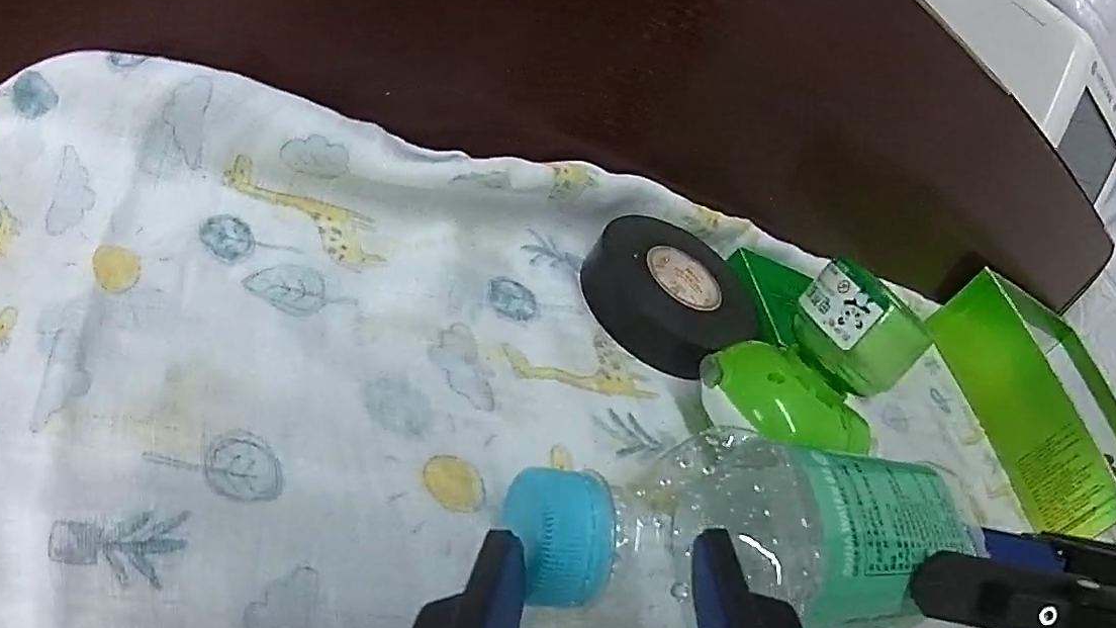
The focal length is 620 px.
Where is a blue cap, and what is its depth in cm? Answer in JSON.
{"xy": [563, 519], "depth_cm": 12.2}
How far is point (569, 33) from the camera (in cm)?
19.1
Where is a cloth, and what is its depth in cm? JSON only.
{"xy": [203, 368], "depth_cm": 13.6}
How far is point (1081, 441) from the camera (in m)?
0.318
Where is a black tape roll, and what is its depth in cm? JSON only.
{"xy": [664, 295], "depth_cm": 23.1}
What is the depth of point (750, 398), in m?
0.186
